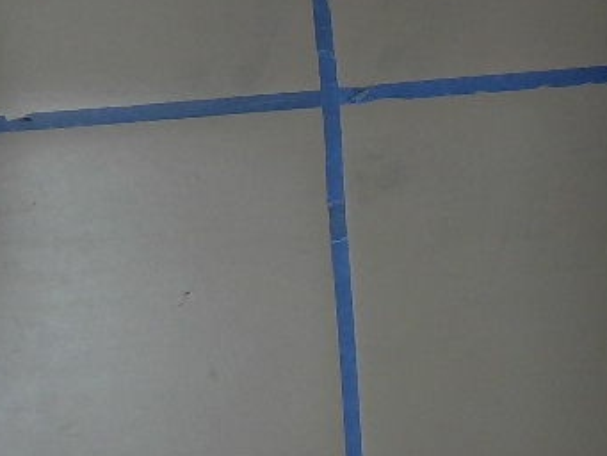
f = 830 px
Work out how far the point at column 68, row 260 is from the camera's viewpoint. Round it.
50 cm
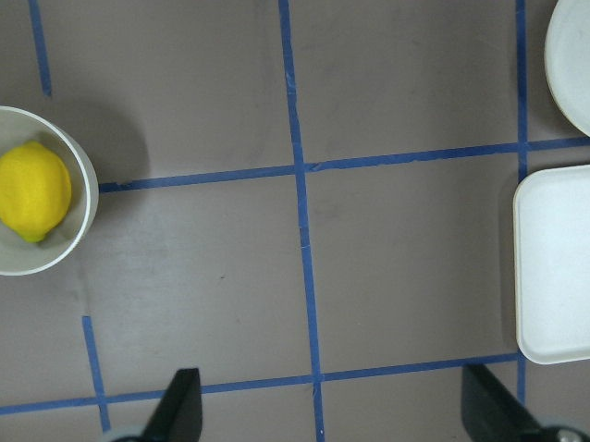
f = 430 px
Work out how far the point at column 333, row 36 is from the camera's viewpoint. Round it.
43 cm
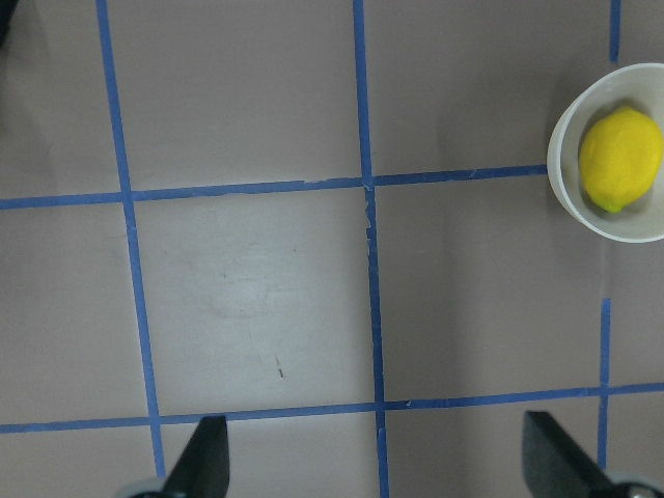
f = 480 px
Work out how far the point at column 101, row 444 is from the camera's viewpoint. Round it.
51 cm
